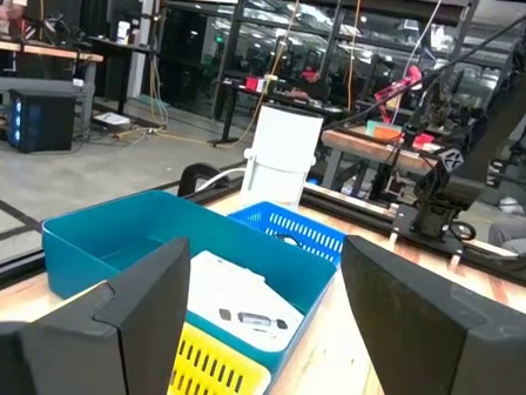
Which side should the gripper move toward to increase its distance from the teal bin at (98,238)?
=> right
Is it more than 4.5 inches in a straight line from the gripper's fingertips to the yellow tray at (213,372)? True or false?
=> true
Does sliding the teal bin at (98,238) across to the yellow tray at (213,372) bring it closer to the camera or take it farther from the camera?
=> closer
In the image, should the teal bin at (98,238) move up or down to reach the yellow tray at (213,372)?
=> down
